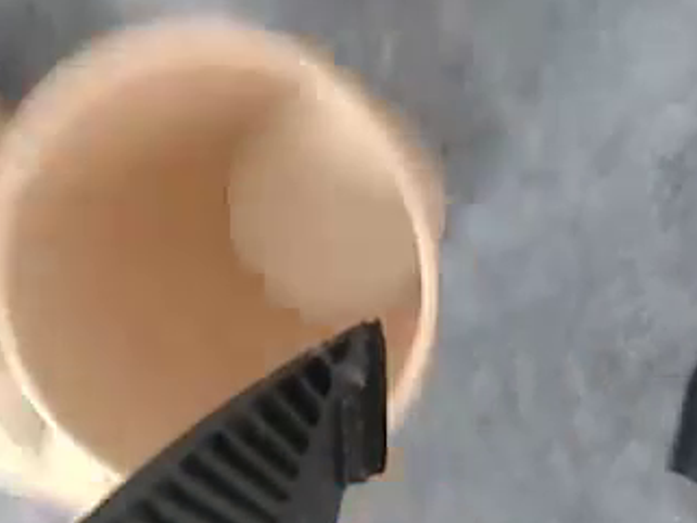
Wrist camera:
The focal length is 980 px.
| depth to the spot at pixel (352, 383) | 4.6in |
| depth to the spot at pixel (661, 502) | 10.5in |
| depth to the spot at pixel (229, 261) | 9.6in |
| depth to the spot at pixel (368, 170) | 9.4in |
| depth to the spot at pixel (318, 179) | 9.5in |
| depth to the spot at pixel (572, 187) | 9.5in |
